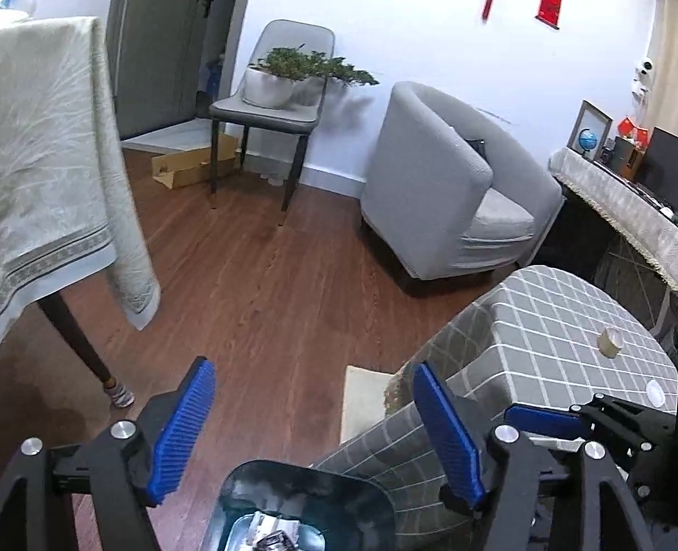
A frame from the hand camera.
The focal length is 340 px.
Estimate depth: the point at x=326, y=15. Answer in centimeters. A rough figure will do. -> 123 cm.
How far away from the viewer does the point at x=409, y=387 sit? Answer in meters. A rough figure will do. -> 0.51 m.
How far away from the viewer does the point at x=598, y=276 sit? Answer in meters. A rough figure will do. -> 1.52 m.
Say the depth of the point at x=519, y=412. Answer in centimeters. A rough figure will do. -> 18 cm.
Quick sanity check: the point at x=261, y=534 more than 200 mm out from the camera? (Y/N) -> Y.
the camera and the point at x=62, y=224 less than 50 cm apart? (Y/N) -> Y.
